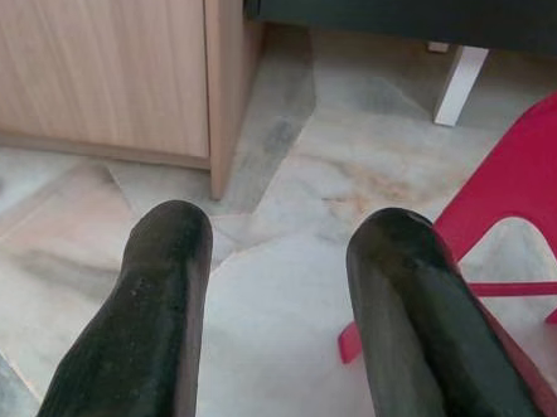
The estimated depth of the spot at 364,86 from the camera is 105.1 centimeters.
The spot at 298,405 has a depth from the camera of 63.2 centimeters.
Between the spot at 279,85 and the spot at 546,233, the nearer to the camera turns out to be the spot at 546,233.
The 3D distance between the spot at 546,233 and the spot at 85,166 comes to 72.7 centimeters.
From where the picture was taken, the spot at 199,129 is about 71.3 centimeters away.
